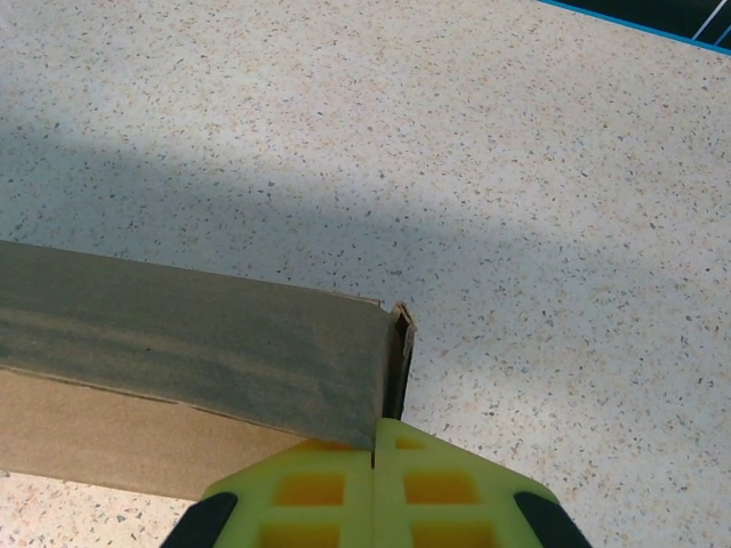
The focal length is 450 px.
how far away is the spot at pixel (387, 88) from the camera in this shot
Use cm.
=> 34.5
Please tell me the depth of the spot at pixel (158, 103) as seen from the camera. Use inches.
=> 13.2
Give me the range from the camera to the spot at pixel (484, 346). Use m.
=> 0.274
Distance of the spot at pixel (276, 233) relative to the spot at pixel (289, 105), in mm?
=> 108
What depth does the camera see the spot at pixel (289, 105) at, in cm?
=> 33.8
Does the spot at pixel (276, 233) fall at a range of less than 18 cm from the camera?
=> No
